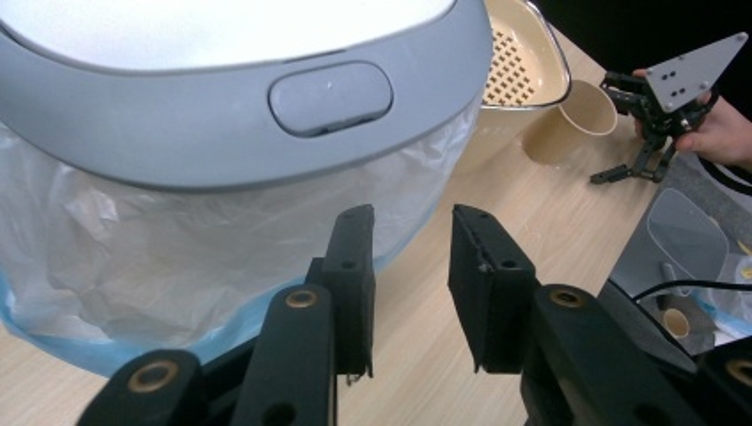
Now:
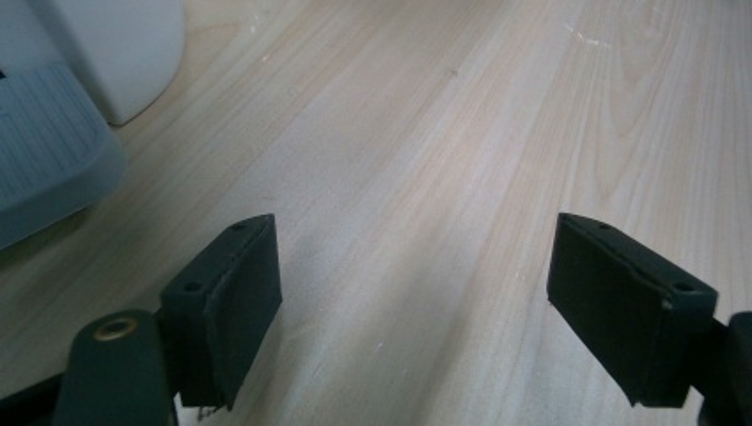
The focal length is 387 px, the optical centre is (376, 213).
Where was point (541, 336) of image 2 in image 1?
[457, 363]
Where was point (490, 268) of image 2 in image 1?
[446, 334]
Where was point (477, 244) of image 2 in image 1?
[445, 324]
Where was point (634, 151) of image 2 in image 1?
hidden
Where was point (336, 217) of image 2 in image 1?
[396, 303]
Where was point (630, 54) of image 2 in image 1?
[549, 242]
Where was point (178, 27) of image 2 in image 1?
hidden
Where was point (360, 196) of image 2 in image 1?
[407, 296]
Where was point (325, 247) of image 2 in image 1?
[391, 314]
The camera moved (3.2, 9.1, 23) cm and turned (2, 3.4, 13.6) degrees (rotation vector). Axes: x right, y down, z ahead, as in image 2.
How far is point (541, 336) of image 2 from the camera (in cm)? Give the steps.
Same point in image 1: (457, 363)
Lens distortion: small
With the camera's turn undone = (457, 363) rotated by (-2, -3.4, -13.6) degrees = (469, 356)
Disparity in x = 469 - 541 = -72 px
Pixels from centre = 469 - 376 = 93 px
Depth = (focal length · move right - pixels from centre · move ahead) / disparity = (387 · 3.2 - 93 · 23) / (-72) = (1238.4 - 2139) / (-72) = -900.6 / (-72) = 12.5 cm
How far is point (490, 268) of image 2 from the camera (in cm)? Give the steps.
Same point in image 1: (446, 334)
Lens distortion: small
With the camera's turn undone = (446, 334) rotated by (-2, -3.4, -13.6) degrees = (451, 330)
Disparity in y = 330 - 268 = 62 px
Pixels from centre = 330 - 213 = 117 px
Depth = (focal length · move down - pixels from centre · move ahead) / disparity = (387 · 9.1 - 117 · 23) / 62 = (3521.7 - 2691) / 62 = 830.7 / 62 = 13.4 cm
